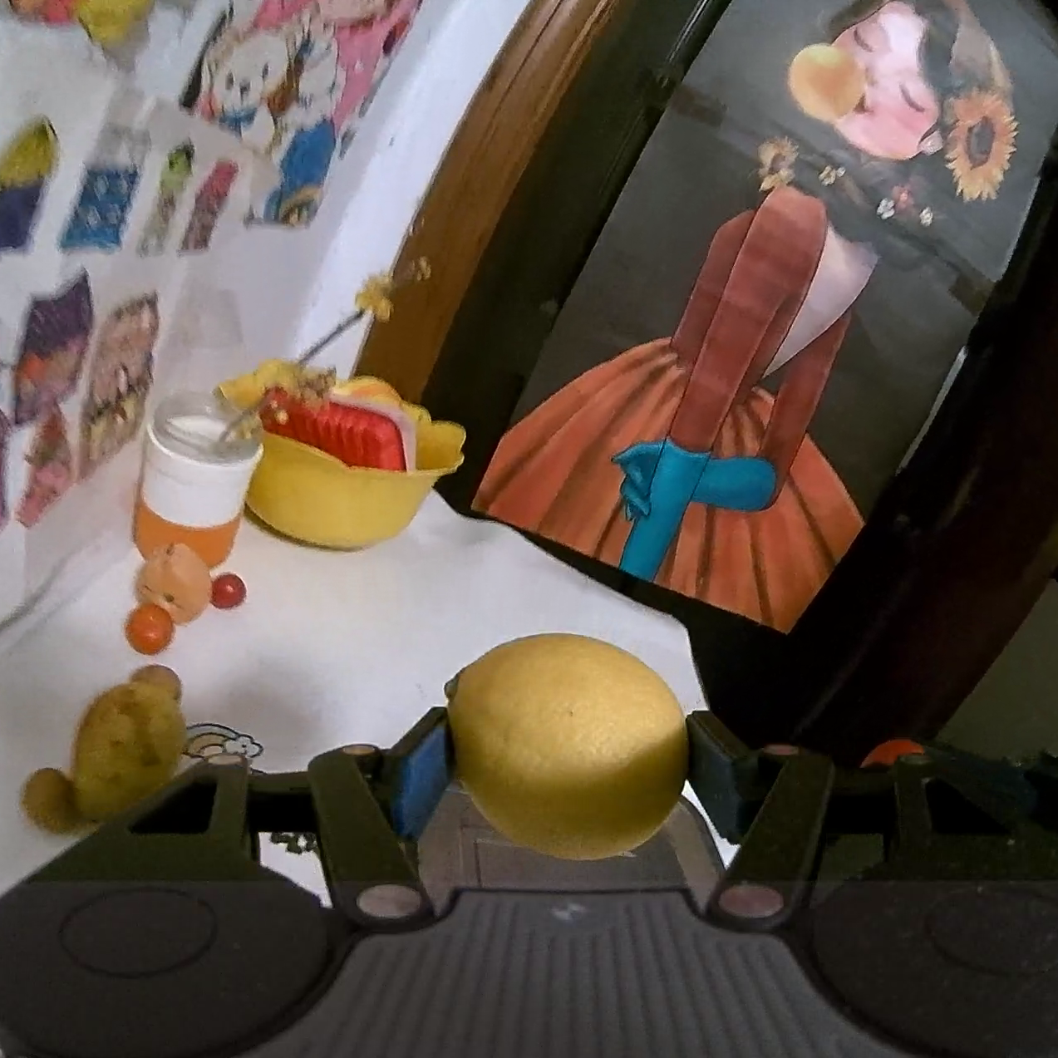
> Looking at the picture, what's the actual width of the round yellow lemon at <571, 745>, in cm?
around 5.2 cm
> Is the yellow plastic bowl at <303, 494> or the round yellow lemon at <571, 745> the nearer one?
the round yellow lemon
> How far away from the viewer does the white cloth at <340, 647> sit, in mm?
around 399 mm
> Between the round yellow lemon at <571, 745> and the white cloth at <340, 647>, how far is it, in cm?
around 31.5 cm
